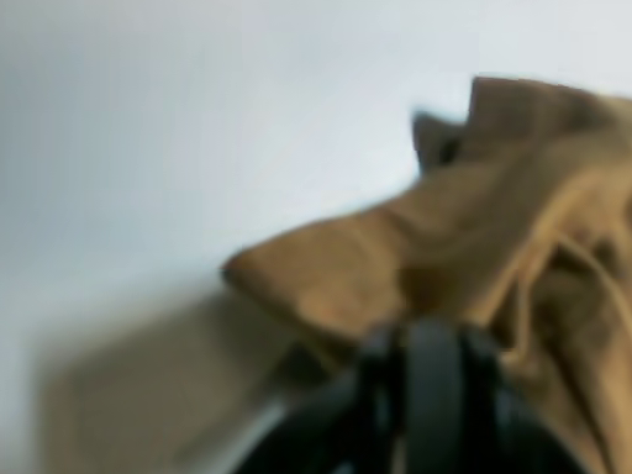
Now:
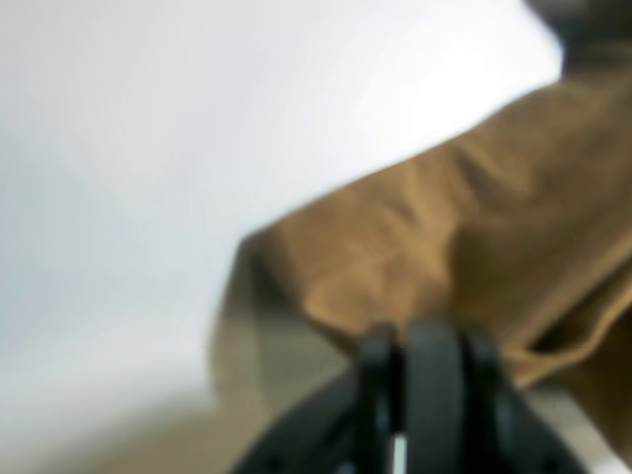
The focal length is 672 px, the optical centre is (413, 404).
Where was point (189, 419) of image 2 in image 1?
out of view
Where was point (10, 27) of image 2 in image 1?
out of view
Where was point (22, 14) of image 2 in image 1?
out of view
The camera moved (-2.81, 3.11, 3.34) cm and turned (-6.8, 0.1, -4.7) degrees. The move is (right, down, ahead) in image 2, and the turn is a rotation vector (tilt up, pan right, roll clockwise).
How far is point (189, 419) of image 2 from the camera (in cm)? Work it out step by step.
Match in image 1: out of view, so can't triangulate
Depth by eye ≈ 13.7 cm
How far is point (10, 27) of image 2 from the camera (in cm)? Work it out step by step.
Match in image 1: out of view, so can't triangulate
Depth by eye ≈ 11.6 cm
